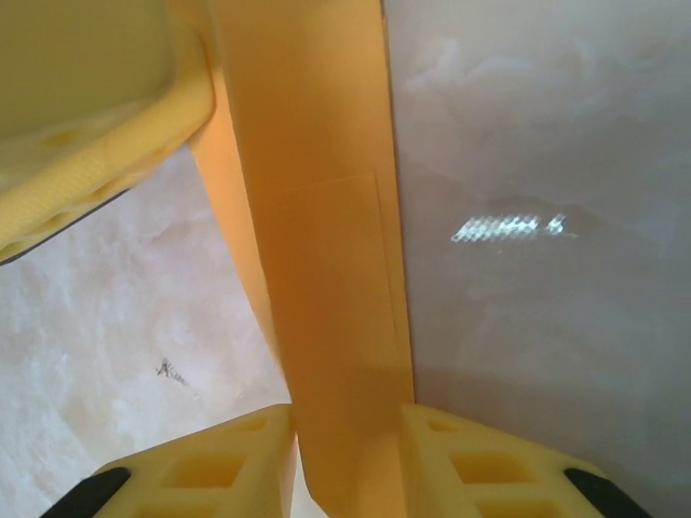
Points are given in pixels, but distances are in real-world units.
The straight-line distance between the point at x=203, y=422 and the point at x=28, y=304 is twelve centimetres.
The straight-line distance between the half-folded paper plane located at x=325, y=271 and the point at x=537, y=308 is four centimetres.
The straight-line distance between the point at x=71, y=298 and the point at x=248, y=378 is ten centimetres.
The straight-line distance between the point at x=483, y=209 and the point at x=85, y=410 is eighteen centimetres.
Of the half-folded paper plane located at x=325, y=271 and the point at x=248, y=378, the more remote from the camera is the point at x=248, y=378.
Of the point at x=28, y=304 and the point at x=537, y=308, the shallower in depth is the point at x=537, y=308.
